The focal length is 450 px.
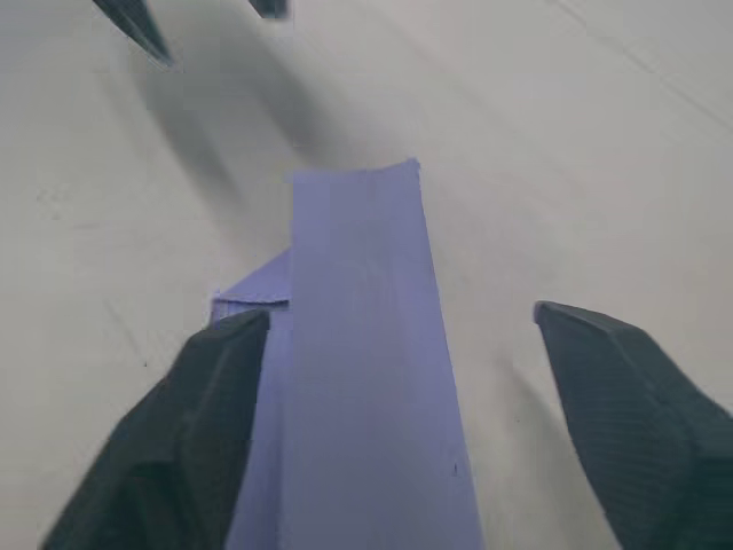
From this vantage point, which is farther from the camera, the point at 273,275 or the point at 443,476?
the point at 273,275

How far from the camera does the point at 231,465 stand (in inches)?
2.85

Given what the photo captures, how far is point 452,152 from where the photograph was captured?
0.181 m

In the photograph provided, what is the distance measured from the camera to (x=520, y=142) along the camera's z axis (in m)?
0.192

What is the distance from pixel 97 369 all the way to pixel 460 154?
0.146 metres

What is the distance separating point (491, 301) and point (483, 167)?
65mm

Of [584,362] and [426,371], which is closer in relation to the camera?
[584,362]

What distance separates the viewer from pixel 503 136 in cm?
19.3

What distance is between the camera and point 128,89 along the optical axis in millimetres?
176

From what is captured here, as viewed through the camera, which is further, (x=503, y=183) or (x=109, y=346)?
(x=503, y=183)

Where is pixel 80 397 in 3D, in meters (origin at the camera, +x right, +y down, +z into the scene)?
(-0.073, 0.032, 0.113)

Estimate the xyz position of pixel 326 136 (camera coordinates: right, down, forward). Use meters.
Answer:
(-0.016, -0.053, 0.175)

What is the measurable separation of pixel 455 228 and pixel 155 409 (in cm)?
11.5

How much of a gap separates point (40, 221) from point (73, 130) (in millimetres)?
42

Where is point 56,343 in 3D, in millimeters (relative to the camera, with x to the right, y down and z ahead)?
(-84, 19, 120)

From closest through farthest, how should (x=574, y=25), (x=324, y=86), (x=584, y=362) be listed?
(x=584, y=362) → (x=324, y=86) → (x=574, y=25)

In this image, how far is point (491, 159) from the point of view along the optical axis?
18.3 centimetres

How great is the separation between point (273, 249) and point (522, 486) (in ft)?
0.315

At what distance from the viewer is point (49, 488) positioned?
102mm

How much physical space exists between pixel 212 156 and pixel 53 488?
0.367 ft

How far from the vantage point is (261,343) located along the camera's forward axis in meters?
0.095

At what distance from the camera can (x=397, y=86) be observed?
0.662 ft

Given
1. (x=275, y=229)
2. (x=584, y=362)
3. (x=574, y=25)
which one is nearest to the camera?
(x=584, y=362)
